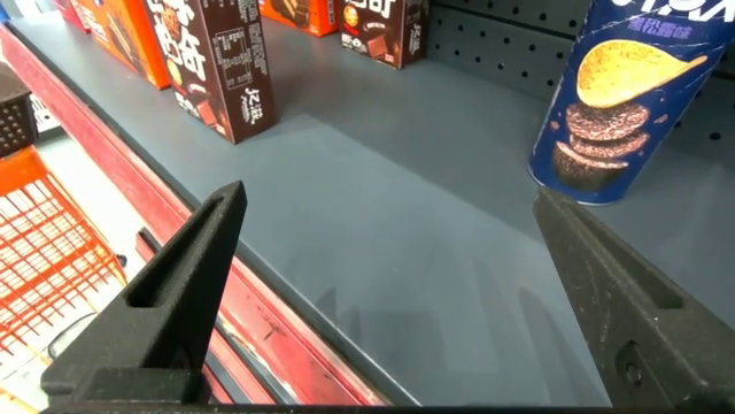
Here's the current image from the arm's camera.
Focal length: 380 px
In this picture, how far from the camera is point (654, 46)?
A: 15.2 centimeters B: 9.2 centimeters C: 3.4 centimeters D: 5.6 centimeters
A
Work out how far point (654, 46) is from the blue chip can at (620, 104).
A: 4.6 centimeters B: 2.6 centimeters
B
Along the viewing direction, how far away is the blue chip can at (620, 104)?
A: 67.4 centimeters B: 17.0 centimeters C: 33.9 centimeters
B
